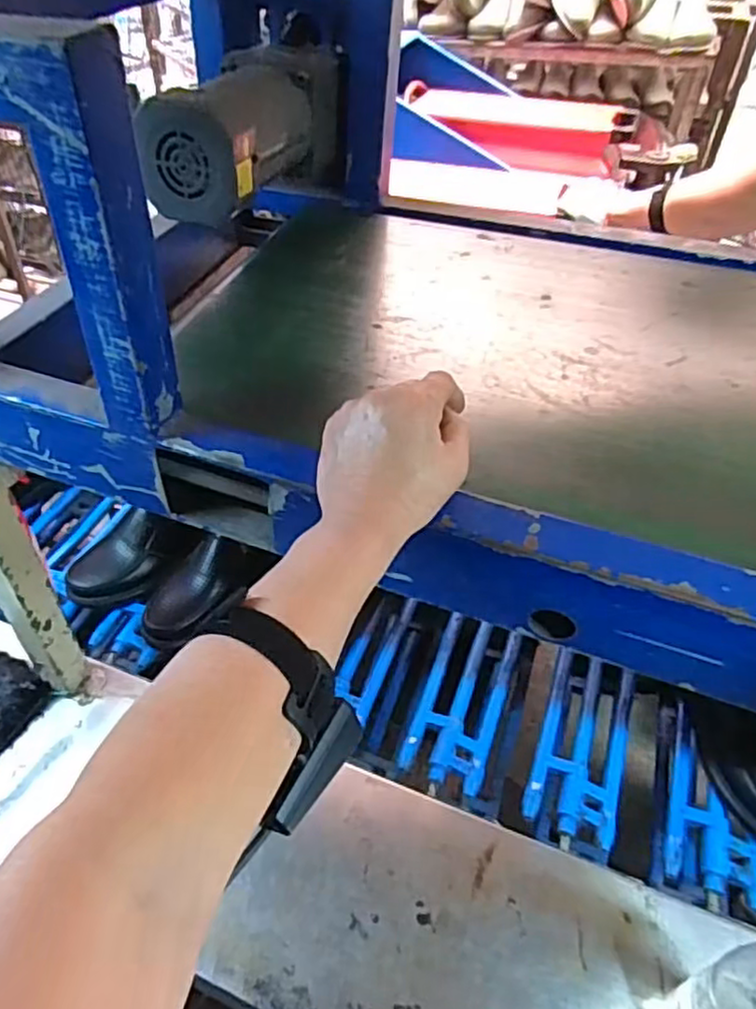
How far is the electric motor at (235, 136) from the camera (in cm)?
66.8
